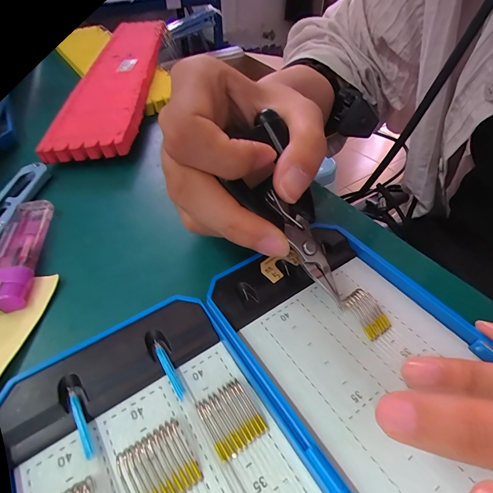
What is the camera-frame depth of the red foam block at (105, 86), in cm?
32.5
